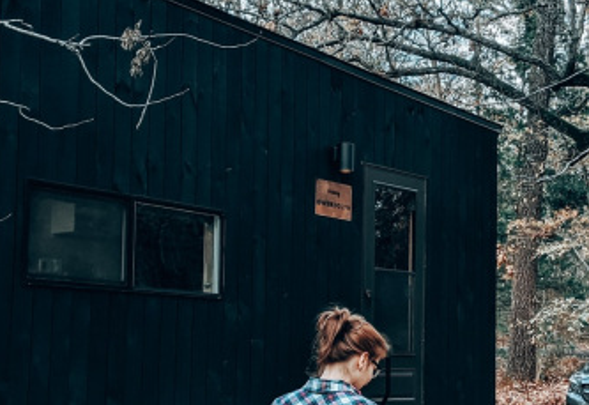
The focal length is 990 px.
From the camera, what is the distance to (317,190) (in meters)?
8.01

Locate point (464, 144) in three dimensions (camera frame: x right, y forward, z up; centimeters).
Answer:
(167, 967, 58)

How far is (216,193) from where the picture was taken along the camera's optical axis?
7.19 metres

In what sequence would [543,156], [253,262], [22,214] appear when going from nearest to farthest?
[22,214] → [253,262] → [543,156]

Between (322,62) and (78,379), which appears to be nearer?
(78,379)

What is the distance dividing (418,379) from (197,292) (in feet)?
9.00

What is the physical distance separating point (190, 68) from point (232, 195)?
3.09 ft

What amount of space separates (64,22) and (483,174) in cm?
492

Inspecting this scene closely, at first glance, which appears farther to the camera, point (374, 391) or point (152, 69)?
point (374, 391)

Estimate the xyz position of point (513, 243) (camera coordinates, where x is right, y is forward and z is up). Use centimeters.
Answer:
(398, 1774, -73)

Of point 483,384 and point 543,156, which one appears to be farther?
point 543,156

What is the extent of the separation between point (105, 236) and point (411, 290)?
11.0 ft

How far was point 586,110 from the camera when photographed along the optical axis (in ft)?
70.3

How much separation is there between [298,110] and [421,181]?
5.84 ft

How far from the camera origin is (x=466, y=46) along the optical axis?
19.8 meters

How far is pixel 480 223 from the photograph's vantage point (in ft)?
32.5

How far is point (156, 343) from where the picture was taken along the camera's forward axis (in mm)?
6683

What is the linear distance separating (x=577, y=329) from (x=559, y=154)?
352 centimetres

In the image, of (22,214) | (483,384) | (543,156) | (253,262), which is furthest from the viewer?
(543,156)

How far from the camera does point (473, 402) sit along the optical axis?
31.1 feet

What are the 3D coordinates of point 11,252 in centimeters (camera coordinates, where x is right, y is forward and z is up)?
(-159, 590, -29)

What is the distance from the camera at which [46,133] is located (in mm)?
6222

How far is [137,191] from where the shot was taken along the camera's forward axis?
666 centimetres
